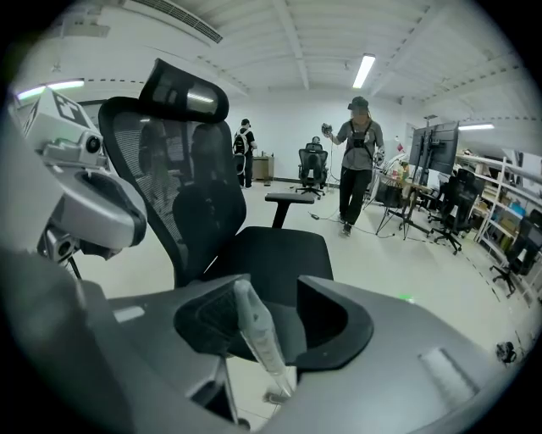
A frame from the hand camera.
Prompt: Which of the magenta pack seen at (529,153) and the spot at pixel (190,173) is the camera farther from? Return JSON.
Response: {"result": null}

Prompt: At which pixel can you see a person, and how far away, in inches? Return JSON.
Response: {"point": [360, 153], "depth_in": 45}

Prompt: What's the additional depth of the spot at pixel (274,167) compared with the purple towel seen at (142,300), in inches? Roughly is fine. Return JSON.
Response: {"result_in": null}

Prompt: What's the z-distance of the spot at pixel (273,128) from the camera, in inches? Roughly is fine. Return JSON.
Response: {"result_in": 125}

